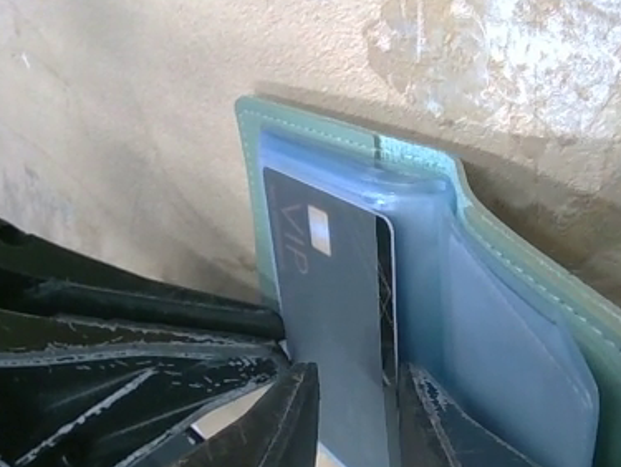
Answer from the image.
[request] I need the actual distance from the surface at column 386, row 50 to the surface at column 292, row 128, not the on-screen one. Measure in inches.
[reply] Straight line: 1.4 in.
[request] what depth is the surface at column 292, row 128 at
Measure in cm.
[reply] Approximately 17.3 cm.
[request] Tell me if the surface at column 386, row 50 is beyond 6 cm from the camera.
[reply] Yes.
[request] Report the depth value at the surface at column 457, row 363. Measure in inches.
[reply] About 5.4 in from the camera.
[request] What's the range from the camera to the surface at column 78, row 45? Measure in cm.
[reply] It's roughly 26.8 cm from the lens.
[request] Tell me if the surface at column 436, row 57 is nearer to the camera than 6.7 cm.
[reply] No.
